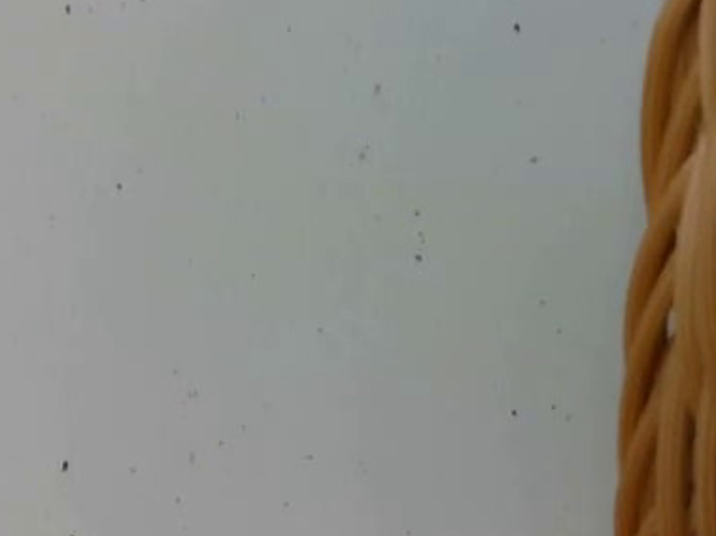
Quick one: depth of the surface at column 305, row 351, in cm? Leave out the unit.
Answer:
20.6
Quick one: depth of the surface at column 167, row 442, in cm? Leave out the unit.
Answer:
19.6
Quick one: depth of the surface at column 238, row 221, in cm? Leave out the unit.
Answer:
19.9
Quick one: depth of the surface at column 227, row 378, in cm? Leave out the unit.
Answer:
20.0
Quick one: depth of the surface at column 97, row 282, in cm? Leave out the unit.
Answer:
18.9
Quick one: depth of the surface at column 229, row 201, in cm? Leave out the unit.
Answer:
19.8
